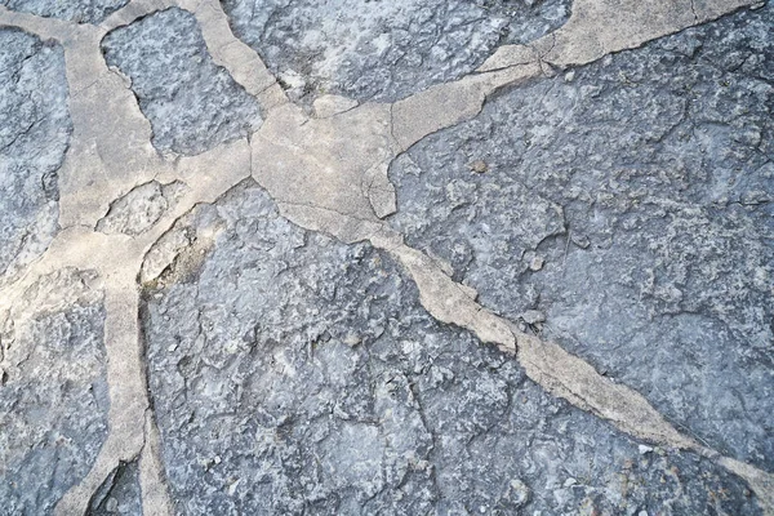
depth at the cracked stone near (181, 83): 171.7 cm
